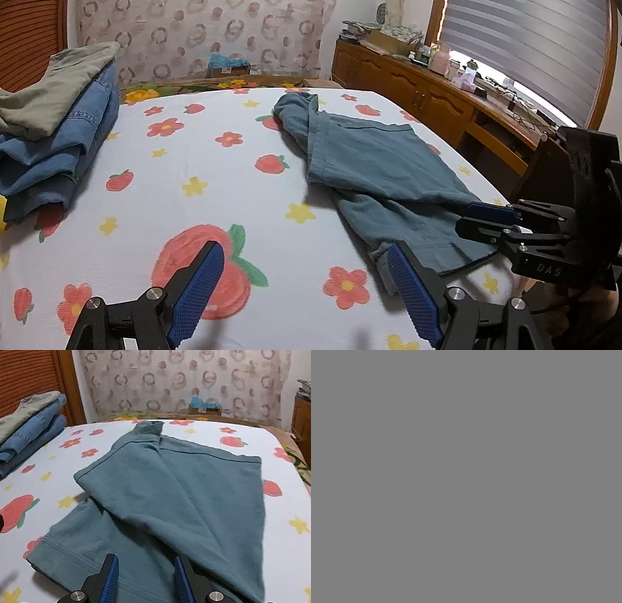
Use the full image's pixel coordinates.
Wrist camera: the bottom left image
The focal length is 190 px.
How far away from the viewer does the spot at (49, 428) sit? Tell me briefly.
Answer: About 448 mm from the camera.
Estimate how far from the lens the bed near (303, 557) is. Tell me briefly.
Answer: 139 mm or so.
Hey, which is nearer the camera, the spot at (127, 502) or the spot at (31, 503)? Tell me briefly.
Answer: The spot at (127, 502), I think.
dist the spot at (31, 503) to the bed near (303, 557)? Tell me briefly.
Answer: Roughly 350 mm.
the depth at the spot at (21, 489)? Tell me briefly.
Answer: Somewhere near 279 mm.
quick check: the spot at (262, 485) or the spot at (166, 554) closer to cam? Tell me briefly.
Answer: Closer: the spot at (166, 554)
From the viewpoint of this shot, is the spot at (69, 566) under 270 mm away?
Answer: Yes.
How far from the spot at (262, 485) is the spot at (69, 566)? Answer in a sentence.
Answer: That's roughly 242 mm.
